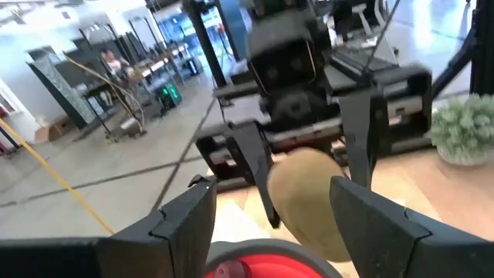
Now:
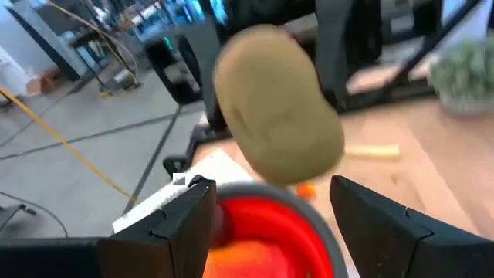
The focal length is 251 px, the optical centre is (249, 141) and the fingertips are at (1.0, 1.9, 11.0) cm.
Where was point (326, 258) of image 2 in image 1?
out of view
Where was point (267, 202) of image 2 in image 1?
[284, 259]
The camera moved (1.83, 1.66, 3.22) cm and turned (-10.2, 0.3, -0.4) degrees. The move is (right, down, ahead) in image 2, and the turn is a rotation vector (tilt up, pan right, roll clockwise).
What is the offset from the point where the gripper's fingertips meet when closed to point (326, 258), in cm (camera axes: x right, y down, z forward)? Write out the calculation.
Match in image 1: out of view, so can't triangulate
Depth ≈ 19.2 cm
Right of the camera = (x − centre x) × depth / focal length = (326 − 249) × 19.2 / 251 = 5.9 cm
Down from the camera = (y − centre y) × depth / focal length = (258 − 141) × 19.2 / 251 = 8.9 cm
From the fingertips = (right, down, depth) − fingertips = (5.9, 8.9, 19.2) − (1.0, 1.9, 11.0) = (4.9, 7.0, 8.2) cm
Is that point where the fingertips would close? no
